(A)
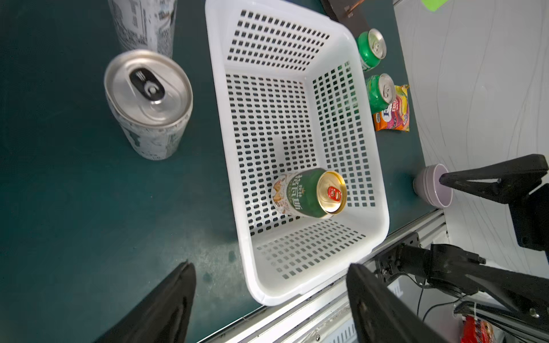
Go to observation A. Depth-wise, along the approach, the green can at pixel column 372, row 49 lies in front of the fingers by 32.7 centimetres.
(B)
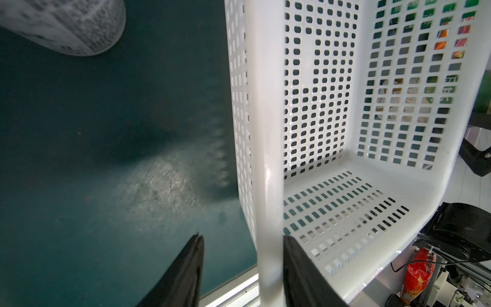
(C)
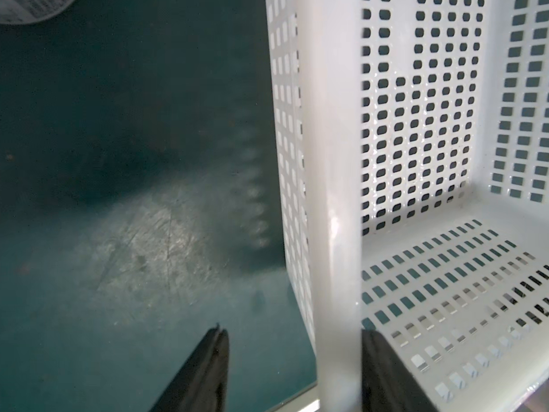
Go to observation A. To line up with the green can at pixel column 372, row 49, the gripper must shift right.
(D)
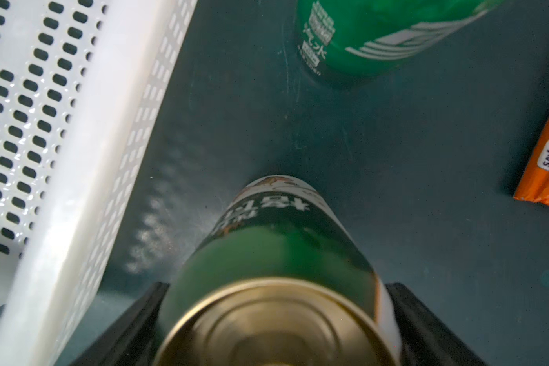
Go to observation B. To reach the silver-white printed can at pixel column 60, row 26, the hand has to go left.
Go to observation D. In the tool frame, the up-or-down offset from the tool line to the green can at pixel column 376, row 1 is 9.0 centimetres up.
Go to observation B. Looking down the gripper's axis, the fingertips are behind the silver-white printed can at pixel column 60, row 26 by 2.1 centimetres.
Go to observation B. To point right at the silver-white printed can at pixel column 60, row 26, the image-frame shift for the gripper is up.
